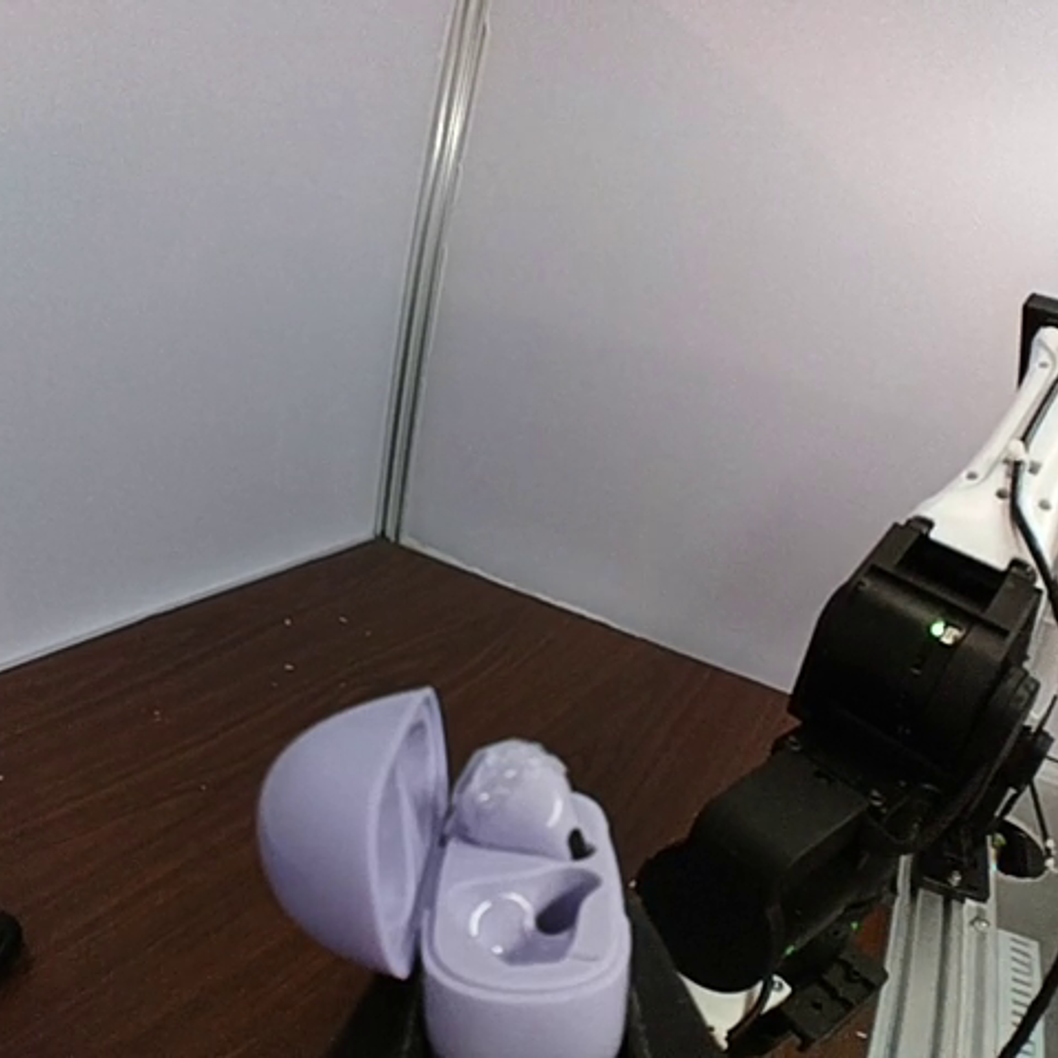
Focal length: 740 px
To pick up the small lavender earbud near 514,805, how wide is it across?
1.4 cm.

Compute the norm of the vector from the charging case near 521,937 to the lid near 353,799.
2.1 cm.

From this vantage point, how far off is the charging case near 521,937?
6.5 cm.

